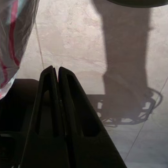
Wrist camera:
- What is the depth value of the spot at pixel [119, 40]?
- Around 459 mm.
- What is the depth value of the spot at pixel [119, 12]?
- Around 409 mm.
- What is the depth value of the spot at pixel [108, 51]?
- Around 482 mm.
